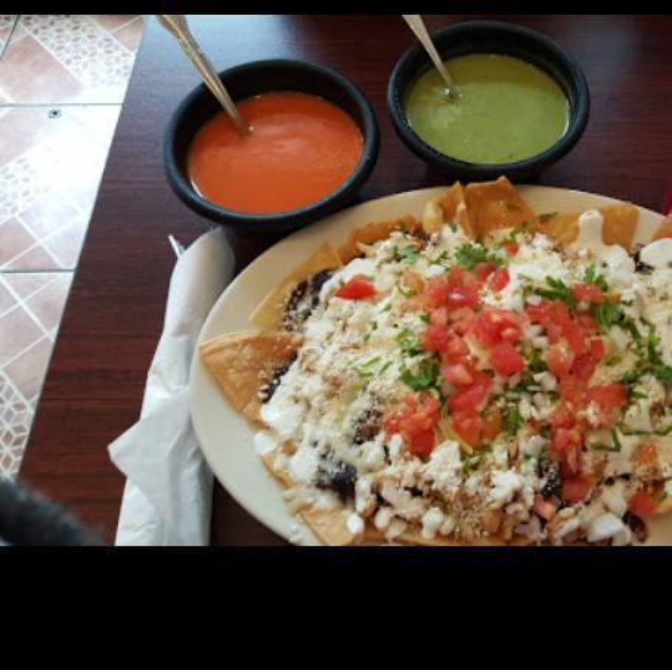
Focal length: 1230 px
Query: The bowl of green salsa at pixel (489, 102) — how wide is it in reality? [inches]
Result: Around 4.5 in
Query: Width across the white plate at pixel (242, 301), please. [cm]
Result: Around 24.7 cm
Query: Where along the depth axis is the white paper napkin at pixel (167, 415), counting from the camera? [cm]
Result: Around 61.8 cm
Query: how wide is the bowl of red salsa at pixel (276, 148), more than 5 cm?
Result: Yes
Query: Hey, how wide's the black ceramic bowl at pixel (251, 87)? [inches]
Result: Around 4.7 in
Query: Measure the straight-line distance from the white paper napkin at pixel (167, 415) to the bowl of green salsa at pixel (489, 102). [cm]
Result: Around 25.7 cm
